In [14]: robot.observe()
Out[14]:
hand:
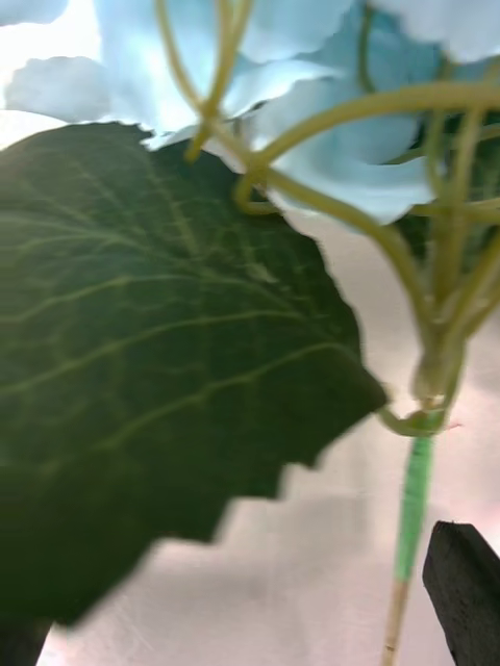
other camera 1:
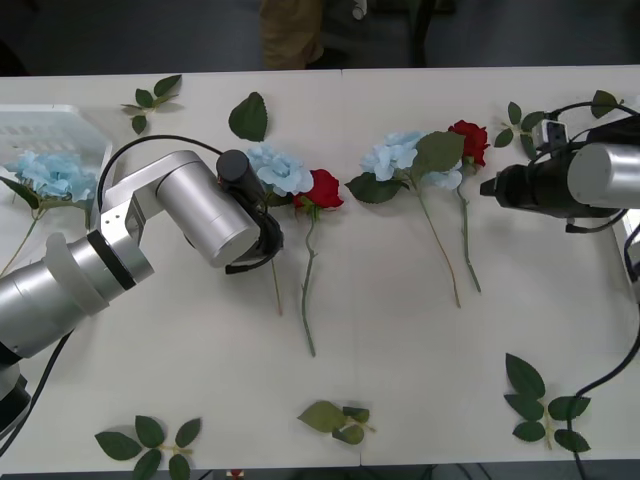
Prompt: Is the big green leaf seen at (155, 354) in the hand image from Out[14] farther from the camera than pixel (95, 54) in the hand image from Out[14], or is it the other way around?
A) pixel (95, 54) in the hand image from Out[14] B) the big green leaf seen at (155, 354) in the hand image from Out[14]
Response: A

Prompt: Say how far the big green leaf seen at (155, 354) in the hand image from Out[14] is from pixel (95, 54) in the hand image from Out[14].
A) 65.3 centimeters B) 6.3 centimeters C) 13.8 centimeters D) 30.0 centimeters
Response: B

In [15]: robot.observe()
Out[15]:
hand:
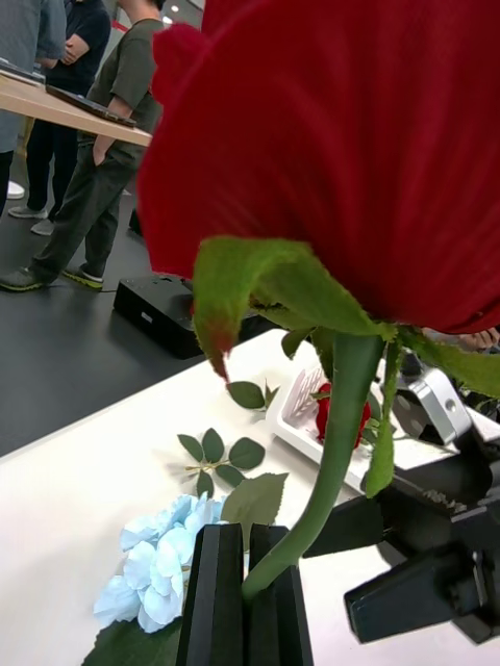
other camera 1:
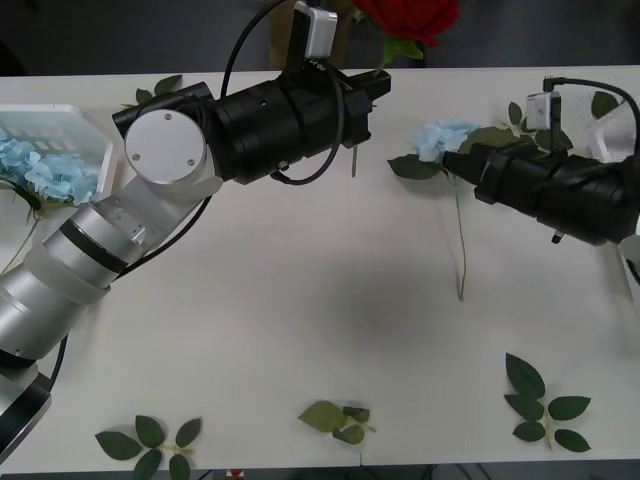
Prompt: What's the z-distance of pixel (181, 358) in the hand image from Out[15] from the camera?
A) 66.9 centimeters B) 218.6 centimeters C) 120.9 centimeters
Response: B

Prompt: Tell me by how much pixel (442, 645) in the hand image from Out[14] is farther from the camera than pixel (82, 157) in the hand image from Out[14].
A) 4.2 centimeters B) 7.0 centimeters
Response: B

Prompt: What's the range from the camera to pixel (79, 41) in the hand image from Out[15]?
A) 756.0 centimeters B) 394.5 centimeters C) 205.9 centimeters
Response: C

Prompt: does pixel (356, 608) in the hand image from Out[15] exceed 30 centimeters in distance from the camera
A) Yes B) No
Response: B

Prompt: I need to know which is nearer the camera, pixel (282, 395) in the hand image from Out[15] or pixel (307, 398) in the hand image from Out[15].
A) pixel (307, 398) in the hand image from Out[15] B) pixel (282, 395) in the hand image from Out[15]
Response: B

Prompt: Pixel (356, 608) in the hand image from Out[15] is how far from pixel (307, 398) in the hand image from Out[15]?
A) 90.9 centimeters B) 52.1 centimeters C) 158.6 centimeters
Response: B

